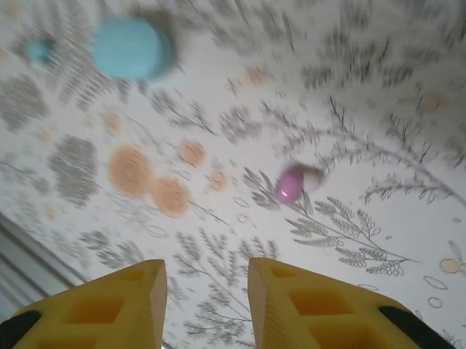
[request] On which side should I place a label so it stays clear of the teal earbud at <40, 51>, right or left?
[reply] right
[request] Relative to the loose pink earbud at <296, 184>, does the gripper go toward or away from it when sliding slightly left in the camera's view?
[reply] away from
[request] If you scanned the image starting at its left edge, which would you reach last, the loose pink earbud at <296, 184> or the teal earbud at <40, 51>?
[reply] the loose pink earbud
